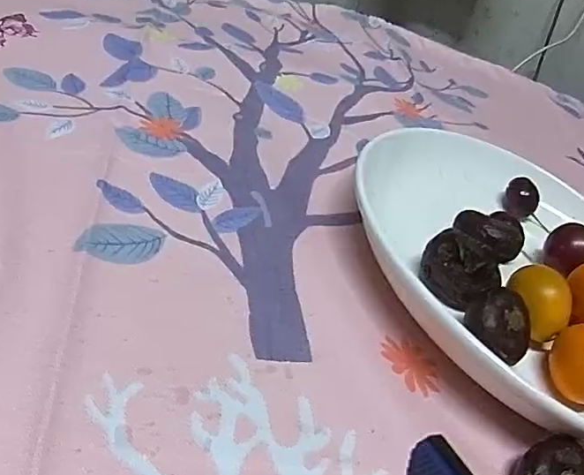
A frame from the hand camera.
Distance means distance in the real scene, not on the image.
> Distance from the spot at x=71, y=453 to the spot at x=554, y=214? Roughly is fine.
37 cm
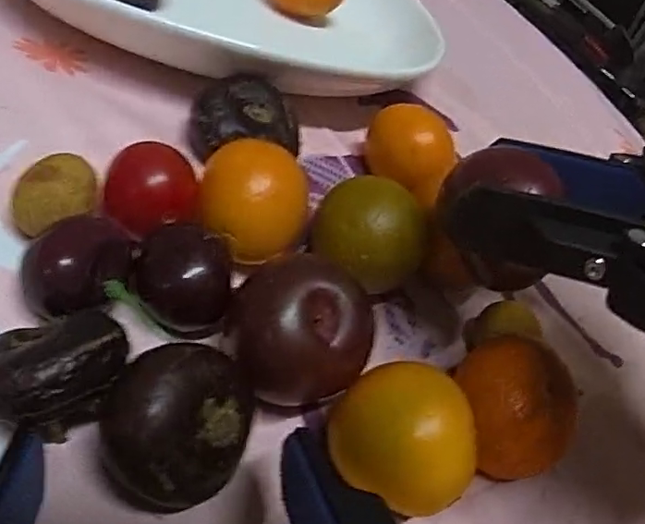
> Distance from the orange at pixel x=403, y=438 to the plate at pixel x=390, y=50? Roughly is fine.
25 cm
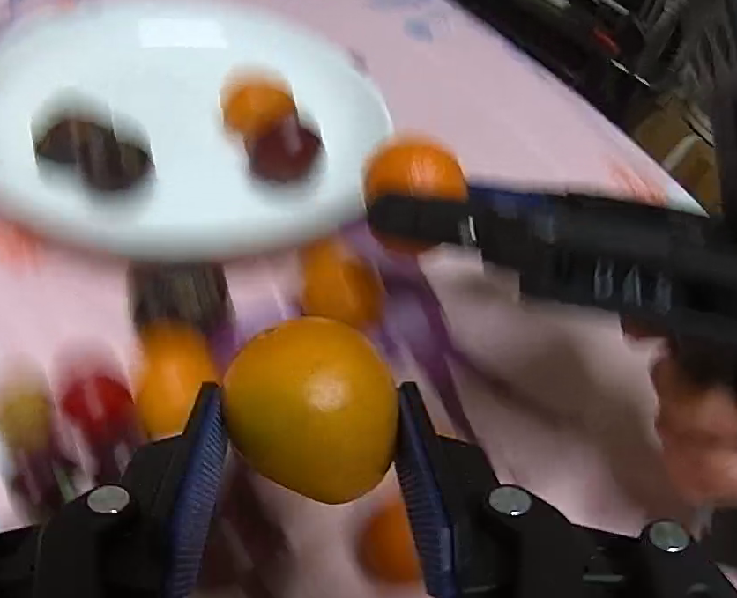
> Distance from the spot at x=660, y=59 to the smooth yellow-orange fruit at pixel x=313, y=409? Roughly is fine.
139 cm
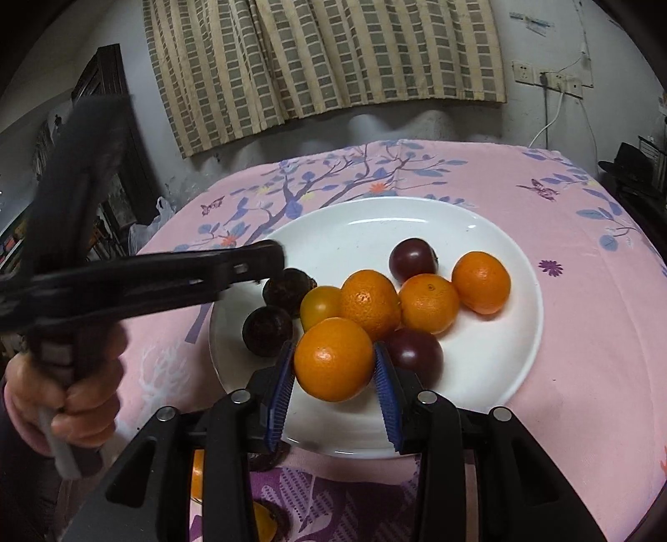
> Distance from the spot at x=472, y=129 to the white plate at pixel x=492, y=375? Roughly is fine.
98 cm
